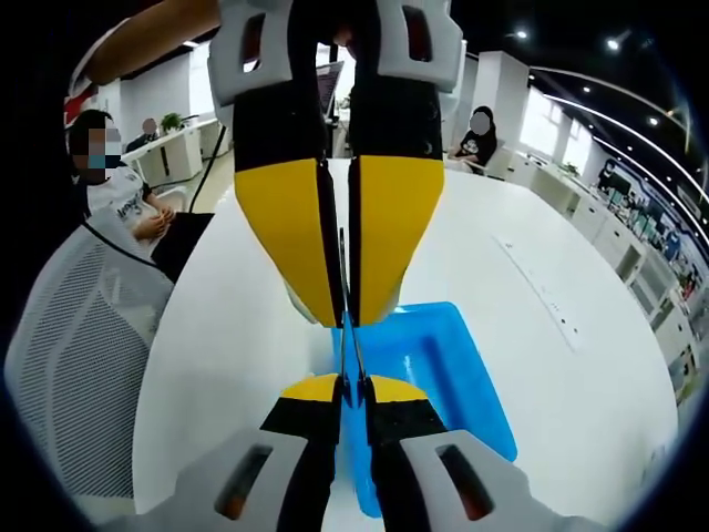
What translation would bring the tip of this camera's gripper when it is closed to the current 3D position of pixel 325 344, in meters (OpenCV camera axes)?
(-0.037, 0.014, 0.107)

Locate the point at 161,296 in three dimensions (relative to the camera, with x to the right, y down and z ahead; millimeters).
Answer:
(-274, 36, 242)

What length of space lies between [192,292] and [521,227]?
710 millimetres

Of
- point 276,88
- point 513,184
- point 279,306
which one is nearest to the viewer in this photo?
point 276,88

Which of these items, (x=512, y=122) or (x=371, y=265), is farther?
(x=512, y=122)

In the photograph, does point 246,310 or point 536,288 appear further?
point 536,288

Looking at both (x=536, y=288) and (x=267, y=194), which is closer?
(x=267, y=194)

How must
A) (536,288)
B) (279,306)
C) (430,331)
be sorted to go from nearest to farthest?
(430,331) → (279,306) → (536,288)

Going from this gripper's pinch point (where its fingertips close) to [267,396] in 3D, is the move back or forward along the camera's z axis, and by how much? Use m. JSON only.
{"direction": "forward", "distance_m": 0.057}

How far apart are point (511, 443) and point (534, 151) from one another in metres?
5.377

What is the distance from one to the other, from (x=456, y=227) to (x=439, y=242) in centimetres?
8.3

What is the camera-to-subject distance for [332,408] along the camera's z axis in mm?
76

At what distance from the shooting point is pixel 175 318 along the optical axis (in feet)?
0.734

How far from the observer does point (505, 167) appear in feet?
10.530

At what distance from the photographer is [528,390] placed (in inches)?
7.60

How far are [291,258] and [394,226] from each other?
2.7 centimetres

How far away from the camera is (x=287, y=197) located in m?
0.052

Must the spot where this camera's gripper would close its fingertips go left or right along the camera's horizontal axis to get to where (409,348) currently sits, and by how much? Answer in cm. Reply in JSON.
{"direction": "right", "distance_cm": 5.1}

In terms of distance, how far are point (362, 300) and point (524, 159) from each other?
3549 mm

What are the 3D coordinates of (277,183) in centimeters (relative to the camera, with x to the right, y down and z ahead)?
(-1.9, -2.1, 5.0)

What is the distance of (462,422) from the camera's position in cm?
16.9

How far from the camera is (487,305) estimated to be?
29.1 centimetres

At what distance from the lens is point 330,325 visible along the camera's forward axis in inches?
2.74

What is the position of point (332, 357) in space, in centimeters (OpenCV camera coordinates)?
(-2.4, 8.6, 22.1)

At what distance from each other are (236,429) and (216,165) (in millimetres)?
3899

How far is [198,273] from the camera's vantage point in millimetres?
286

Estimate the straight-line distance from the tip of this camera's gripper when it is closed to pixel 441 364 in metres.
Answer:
0.129
